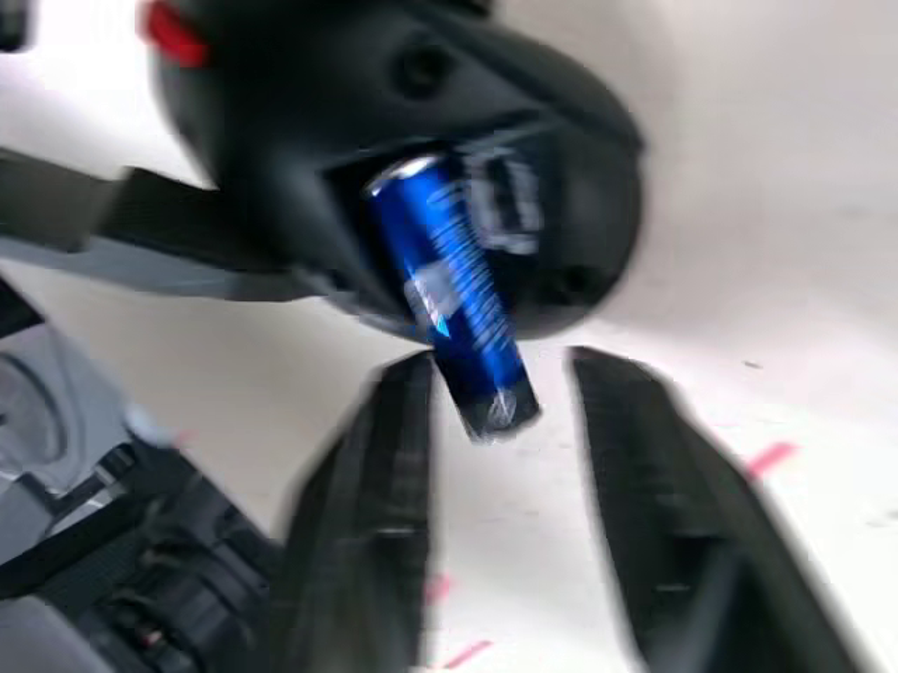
How far should the jaws open to grab the battery? Measure in m.
0.014 m.
Please tell me how long the battery is.
[a] 0.046 m
[b] 0.069 m
a
At what distance from the camera does the battery appear?
[a] 0.143 m
[b] 0.081 m
b
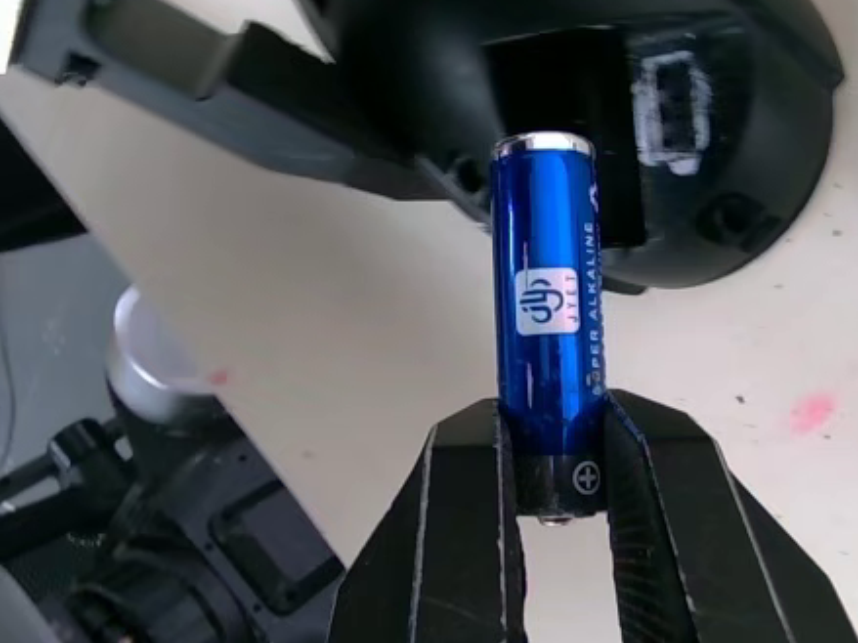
At what distance from the camera does the battery appear?
[a] 0.030 m
[b] 0.099 m
[c] 0.054 m
b
